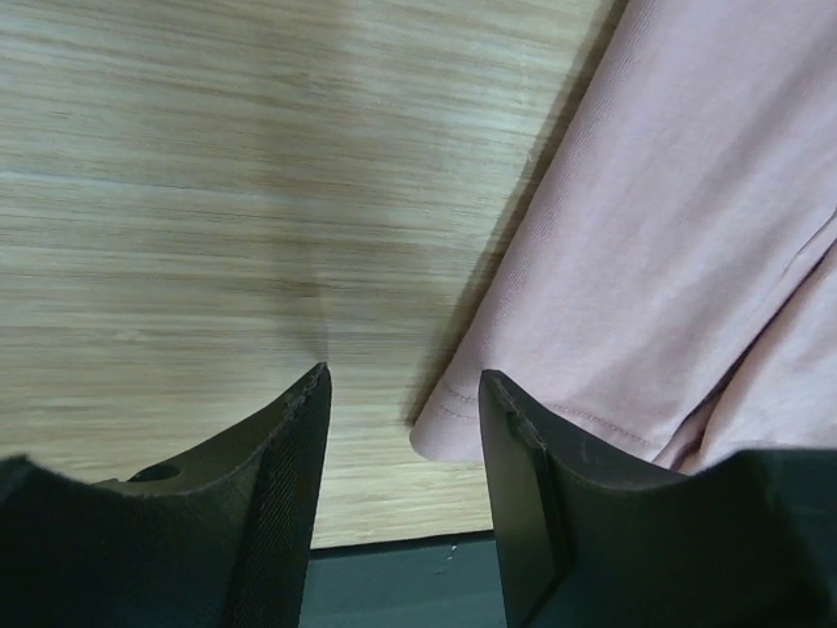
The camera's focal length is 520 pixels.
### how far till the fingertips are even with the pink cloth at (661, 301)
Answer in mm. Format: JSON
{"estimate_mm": 34}

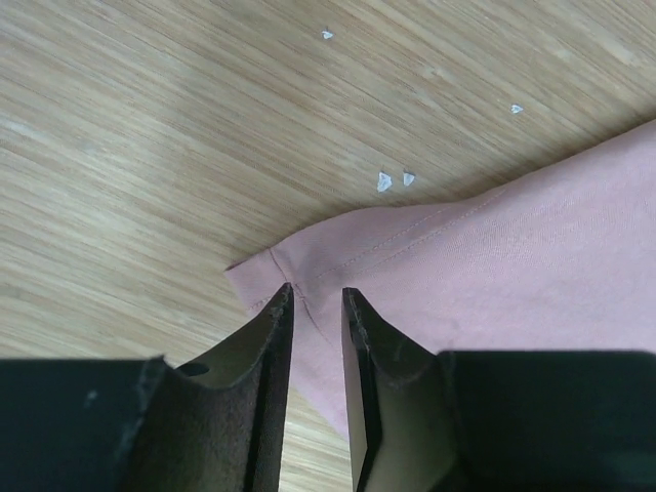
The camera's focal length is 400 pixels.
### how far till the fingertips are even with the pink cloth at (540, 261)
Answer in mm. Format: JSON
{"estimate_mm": 29}

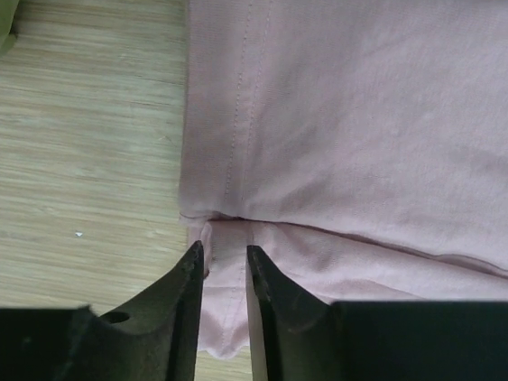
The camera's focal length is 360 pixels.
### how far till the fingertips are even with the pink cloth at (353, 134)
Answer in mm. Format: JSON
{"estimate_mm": 33}

